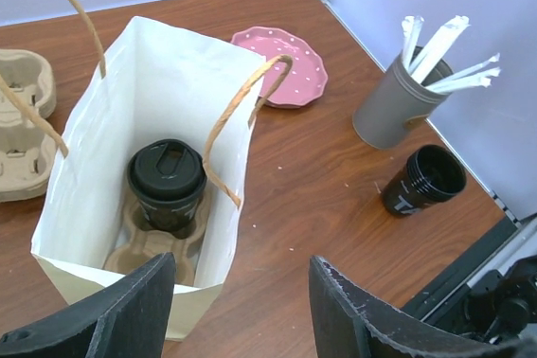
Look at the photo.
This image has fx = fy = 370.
Measured along the approach axis, the fingertips are short of the cream paper bag near <170, 83> by 9.6 inches.
Compared with the jaws, the cream paper bag near <170, 83> is off to the left.
